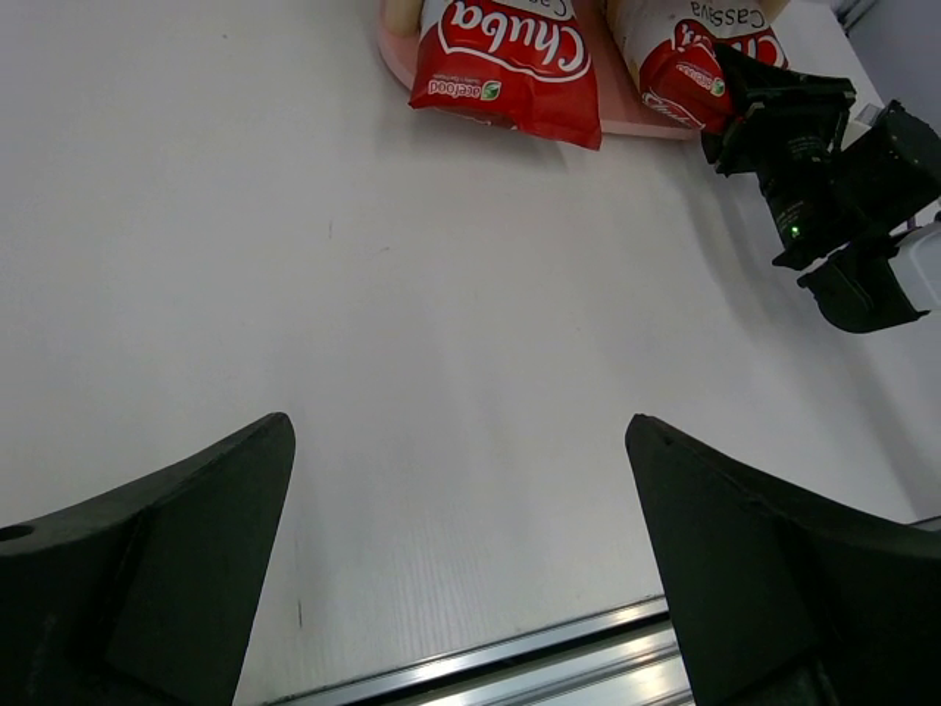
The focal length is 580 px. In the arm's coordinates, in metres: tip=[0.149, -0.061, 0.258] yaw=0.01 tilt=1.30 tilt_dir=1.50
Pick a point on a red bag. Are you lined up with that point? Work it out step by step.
Red bag: at (502, 62)
Spot straight below the gripper: (358, 539)
Error right in the image: about 0.069 m
Error up in the image: about 0.354 m
Image right, in the arm's axes = (cos(yaw), sin(yaw)) = (cos(0.01), sin(0.01)) = (1.000, 0.010)
Image up, in the arm's axes = (-sin(yaw), cos(yaw)) = (-0.010, 1.000)
Move = error right * image right + error up * image up = 0.069 * (1.000, 0.010) + 0.354 * (-0.010, 1.000) = (0.065, 0.355) m
New position = tip + move = (0.149, -0.061) + (0.065, 0.355) = (0.214, 0.294) m
Length of the move = sqrt(0.065^2 + 0.355^2) = 0.361 m
Lined up (within 0.02 m)? 0.361 >= 0.02, so no
